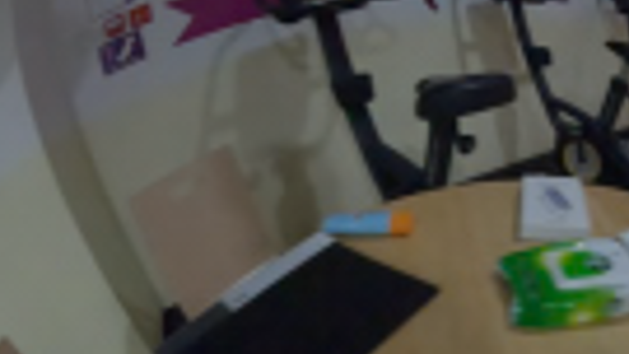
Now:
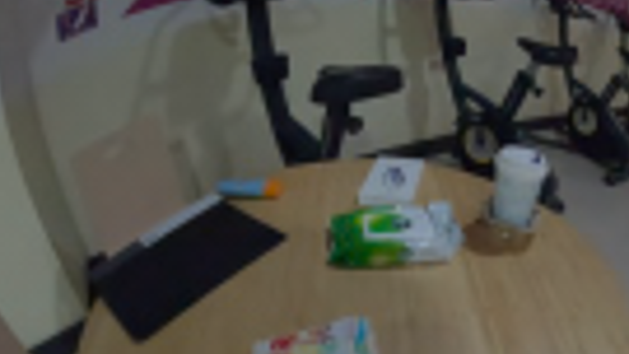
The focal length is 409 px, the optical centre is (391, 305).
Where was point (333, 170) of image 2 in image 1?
[469, 196]
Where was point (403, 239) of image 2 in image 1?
[608, 286]
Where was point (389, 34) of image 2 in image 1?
[467, 49]
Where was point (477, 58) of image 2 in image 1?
[560, 67]
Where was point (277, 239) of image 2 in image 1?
[427, 293]
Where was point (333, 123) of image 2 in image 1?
[439, 144]
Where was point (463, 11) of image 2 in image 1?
[538, 18]
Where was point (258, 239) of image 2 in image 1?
[400, 295]
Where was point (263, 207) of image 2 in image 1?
[392, 249]
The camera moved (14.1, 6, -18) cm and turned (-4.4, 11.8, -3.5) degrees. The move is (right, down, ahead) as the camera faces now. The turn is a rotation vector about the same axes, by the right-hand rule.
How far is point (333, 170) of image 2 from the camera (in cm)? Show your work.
In image 1: (469, 196)
Lens distortion: too large to triangulate
Depth ≈ 88.9 cm
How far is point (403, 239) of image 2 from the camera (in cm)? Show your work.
In image 1: (608, 286)
Lens distortion: too large to triangulate
Depth ≈ 63.9 cm
